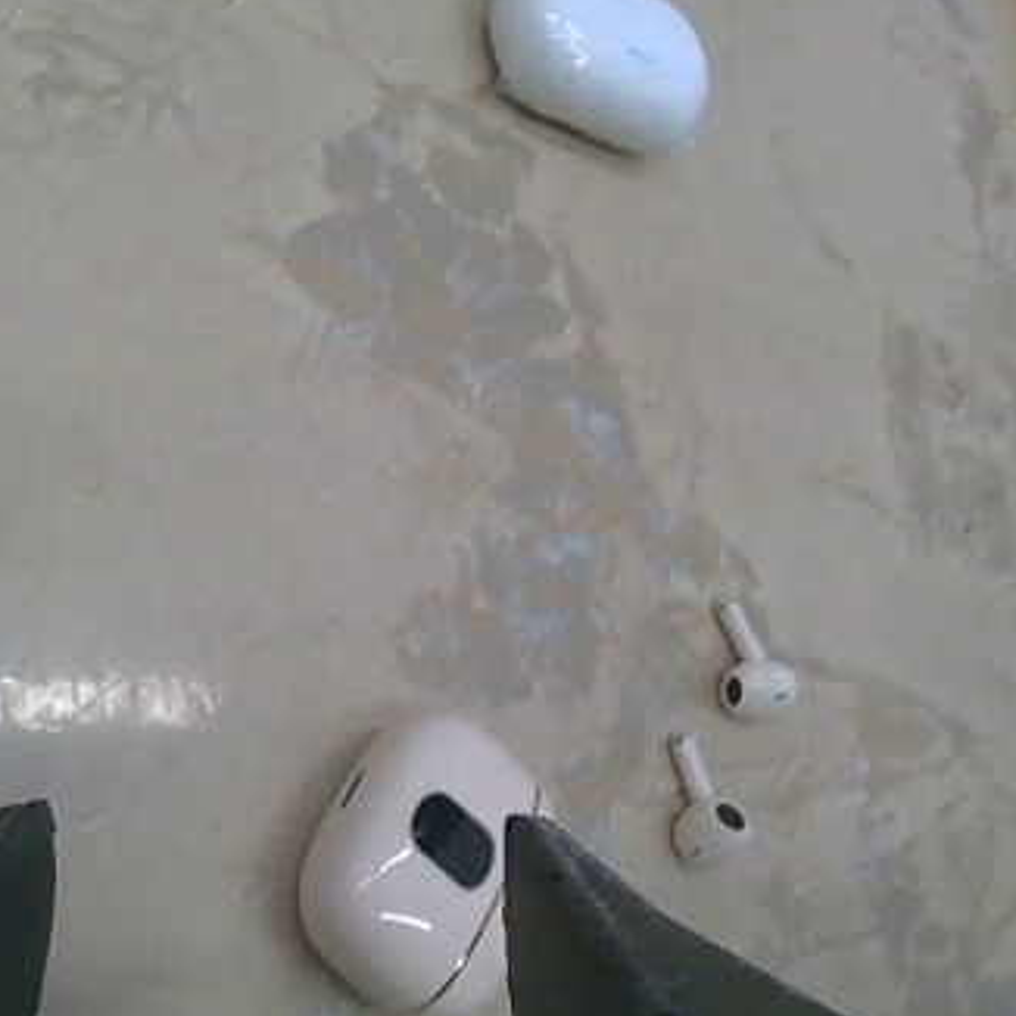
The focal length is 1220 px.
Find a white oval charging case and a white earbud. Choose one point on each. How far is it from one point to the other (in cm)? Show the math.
White oval charging case: at (400, 880), depth ≈ 20.7 cm
White earbud: at (712, 827), depth ≈ 27.2 cm
Offset across the image ≈ 7.3 cm
Depth offset = 27.2 − 20.7 = 6.5 cm
Distance = √(offset across the image² + depth offset²) = √(7.3² + 6.5²) = 9.8 cm
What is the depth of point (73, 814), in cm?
19.9
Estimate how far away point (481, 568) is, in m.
0.264
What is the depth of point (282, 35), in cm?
25.9
